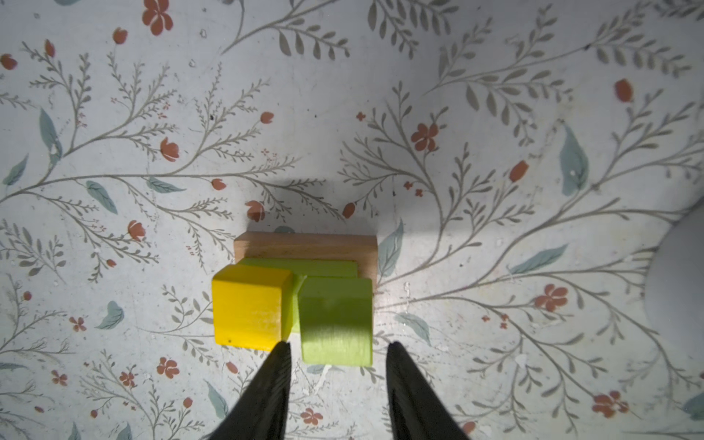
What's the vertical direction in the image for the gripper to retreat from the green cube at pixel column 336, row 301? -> down
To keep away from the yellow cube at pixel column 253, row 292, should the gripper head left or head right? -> right
